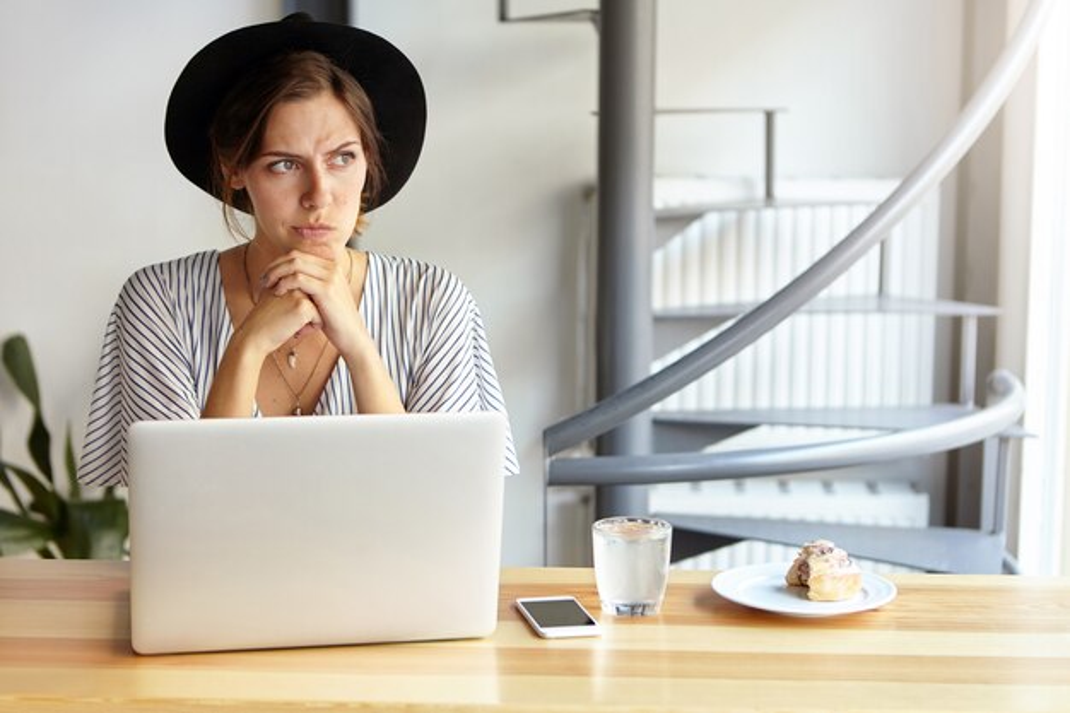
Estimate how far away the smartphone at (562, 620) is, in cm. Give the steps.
Edges: (515, 601), (599, 633)
True size parallel to the image plane ≈ 9.3 cm
Apparent size = sqrt((599 - 515)^2 + (633 - 601)^2) = 90 px
Focal length ≈ 1420 px
Depth = focal length * true size / apparent size = 1420 * 9.3 / 90 = 146.7 cm
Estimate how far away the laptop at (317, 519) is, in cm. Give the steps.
Edges: (130, 540), (503, 528)
True size parallel to the image plane ≈ 35.7 cm
Apparent size = sqrt((503 - 130)^2 + (540 - 528)^2) = 373 px
Depth = focal length * true size / apparent size = 1420 * 35.7 / 373 = 135.9 cm
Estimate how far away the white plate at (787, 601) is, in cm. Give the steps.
Edges: (710, 583), (895, 597)
True size parallel to the image plane ≈ 20.3 cm
Apparent size = sqrt((895 - 710)^2 + (597 - 583)^2) = 186 px
Depth = focal length * true size / apparent size = 1420 * 20.3 / 186 = 155.0 cm
